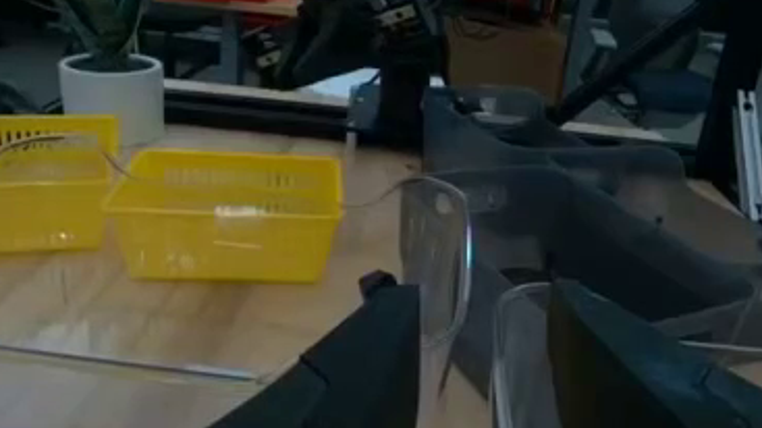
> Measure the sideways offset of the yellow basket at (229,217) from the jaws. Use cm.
14.3 cm left.
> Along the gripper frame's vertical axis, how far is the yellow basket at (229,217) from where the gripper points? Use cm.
10.2 cm down.
